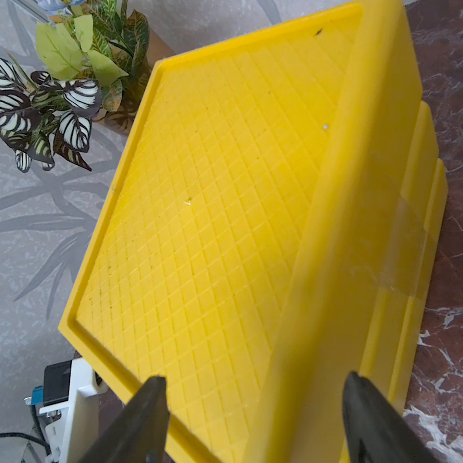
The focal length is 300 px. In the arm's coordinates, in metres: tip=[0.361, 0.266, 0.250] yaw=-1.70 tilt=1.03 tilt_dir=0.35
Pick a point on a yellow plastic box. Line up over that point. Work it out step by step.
Yellow plastic box: at (253, 280)
Spot straight below the gripper: (282, 386)
Error right in the image ≈ -0.016 m
Error up in the image ≈ 0.036 m
Image right, in the arm's axes = (cos(yaw), sin(yaw)) = (cos(-1.70), sin(-1.70)) = (-0.129, -0.992)
Image up, in the arm's axes = (-sin(yaw), cos(yaw)) = (0.992, -0.129)
Move = error right · image right + error up · image up = -0.016 · (-0.129, -0.992) + 0.036 · (0.992, -0.129) = (0.038, 0.011) m
Target = tip + move = (0.361, 0.266) + (0.038, 0.011) = (0.399, 0.277) m
Length of the move = √(0.038² + 0.011²) = 0.040 m
Lined up before the move (within 0.02 m)? 0.040 ≥ 0.02, so no
